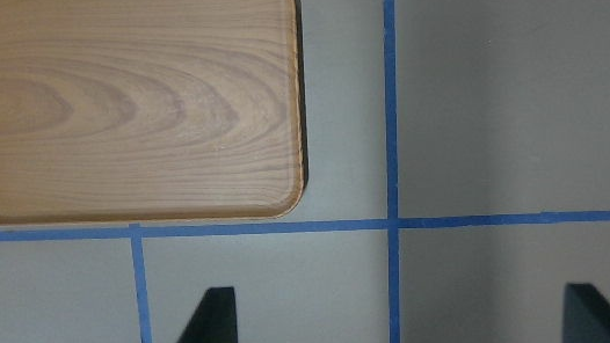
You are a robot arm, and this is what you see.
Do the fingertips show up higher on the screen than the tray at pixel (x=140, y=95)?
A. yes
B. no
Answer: B.
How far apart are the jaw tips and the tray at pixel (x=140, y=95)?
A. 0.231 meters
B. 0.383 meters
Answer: B.
